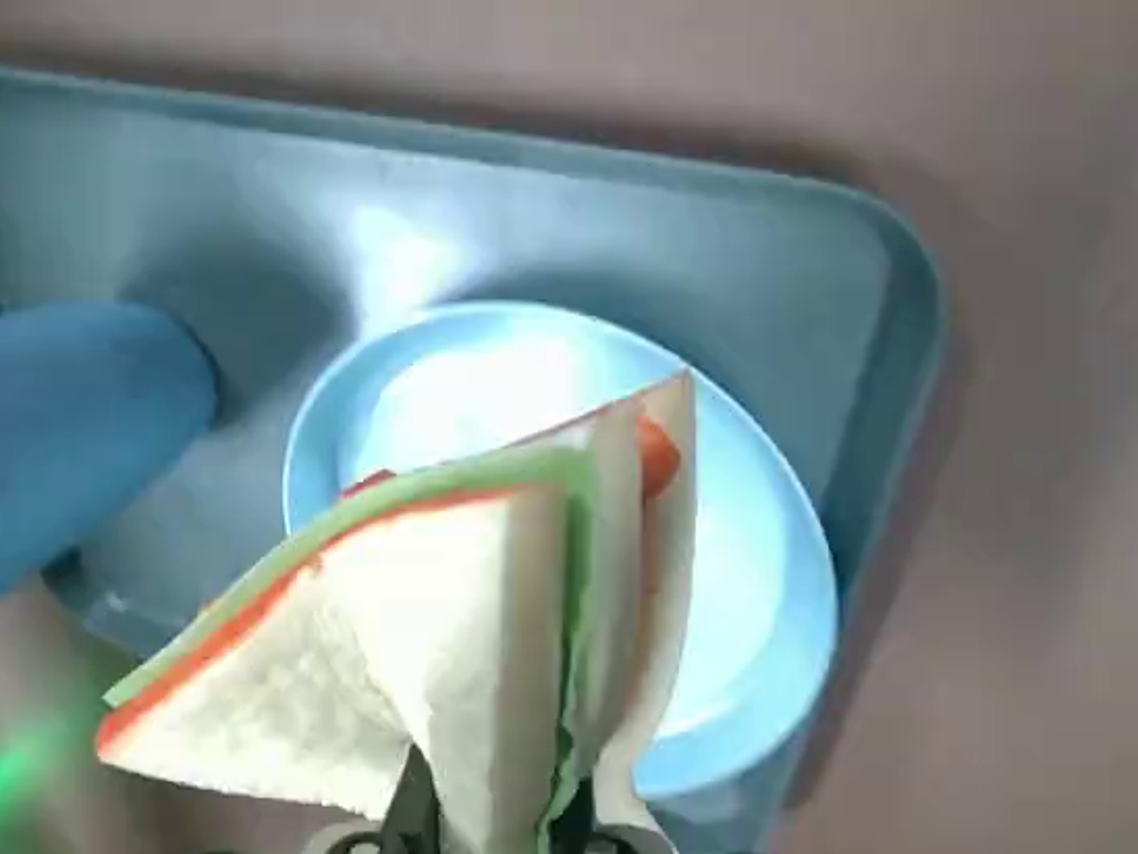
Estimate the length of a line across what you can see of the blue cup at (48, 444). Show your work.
Physical span ≈ 8.2 cm
Opposite edges: (48, 306), (48, 564)
Span in pixels = 564 − 306 = 258 px
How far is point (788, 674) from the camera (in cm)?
24.4
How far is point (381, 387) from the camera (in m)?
0.253
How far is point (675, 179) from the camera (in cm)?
20.1
